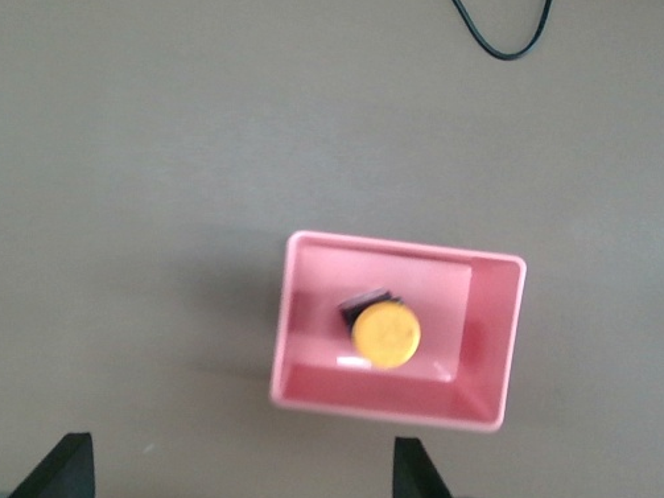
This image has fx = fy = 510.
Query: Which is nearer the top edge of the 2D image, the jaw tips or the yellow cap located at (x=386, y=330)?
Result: the yellow cap located at (x=386, y=330)
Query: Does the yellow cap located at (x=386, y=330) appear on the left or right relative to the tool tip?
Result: right
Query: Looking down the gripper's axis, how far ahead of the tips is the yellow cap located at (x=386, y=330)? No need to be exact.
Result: approximately 5 in
